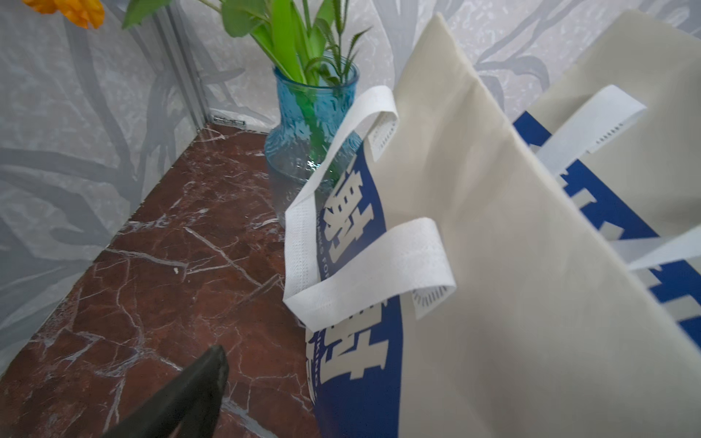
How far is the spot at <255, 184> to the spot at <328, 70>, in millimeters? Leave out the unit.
224

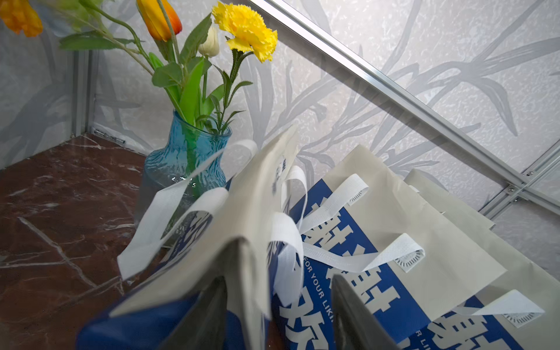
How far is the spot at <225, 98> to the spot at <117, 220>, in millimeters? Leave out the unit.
253

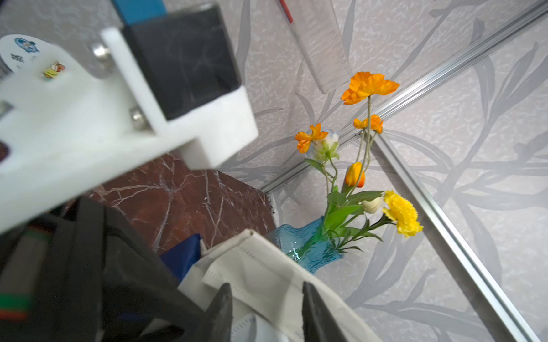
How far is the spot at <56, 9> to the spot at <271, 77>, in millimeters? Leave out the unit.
345

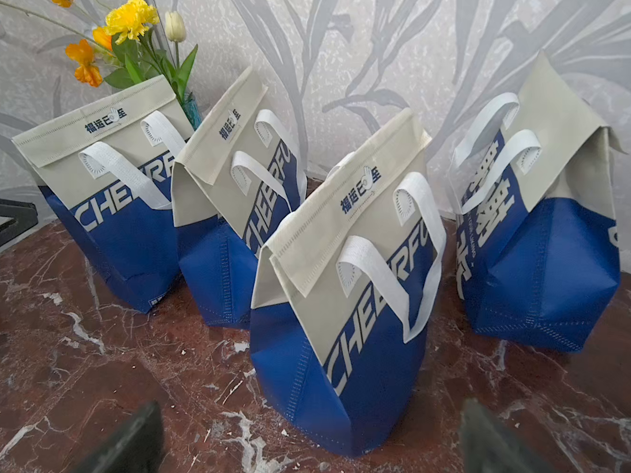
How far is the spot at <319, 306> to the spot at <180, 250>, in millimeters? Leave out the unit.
203

